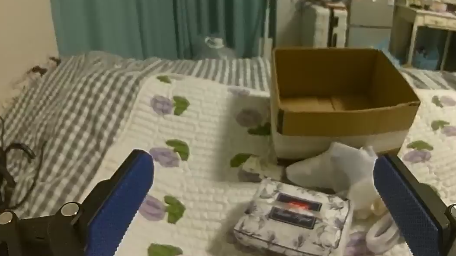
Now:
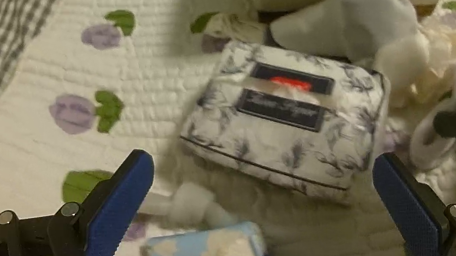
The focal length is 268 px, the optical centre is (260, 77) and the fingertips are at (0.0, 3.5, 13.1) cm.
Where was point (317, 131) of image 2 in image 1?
[312, 229]
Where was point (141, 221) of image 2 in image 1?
out of view
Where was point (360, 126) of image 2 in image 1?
[334, 226]
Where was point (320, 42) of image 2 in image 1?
[317, 180]
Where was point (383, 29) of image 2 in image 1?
[355, 173]
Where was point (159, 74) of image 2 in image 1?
[210, 191]
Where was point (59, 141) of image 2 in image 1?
[140, 222]
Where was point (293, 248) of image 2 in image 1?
out of view
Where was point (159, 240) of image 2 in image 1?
out of view
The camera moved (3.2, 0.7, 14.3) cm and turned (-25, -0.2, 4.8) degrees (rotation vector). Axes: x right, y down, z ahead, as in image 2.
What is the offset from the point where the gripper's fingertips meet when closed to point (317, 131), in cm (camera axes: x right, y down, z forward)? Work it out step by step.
Match in image 1: (312, 229)
Lens distortion: too large to triangulate
Estimated depth ~ 14.1 cm
Right of the camera = (x - centre x) * depth / focal length = (317 - 260) * 14.1 / 268 = 3.0 cm
Down from the camera = (y - centre y) * depth / focal length = (131 - 77) * 14.1 / 268 = 2.8 cm
From the fingertips = (right, down, depth) - fingertips = (3.0, 2.8, 14.1) - (0.0, 3.5, 13.1) = (3.0, -0.7, 1.0) cm
Between the fingers? maybe
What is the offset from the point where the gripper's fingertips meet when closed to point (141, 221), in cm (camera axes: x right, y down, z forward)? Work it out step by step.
Match in image 1: out of view, so can't triangulate
Estimated depth ~ 15.5 cm
Right of the camera ~ -8.4 cm
Down from the camera ~ 10.1 cm
From the fingertips = (right, down, depth) - fingertips = (-8.4, 10.1, 15.5) - (0.0, 3.5, 13.1) = (-8.4, 6.6, 2.4) cm
Between the fingers? no
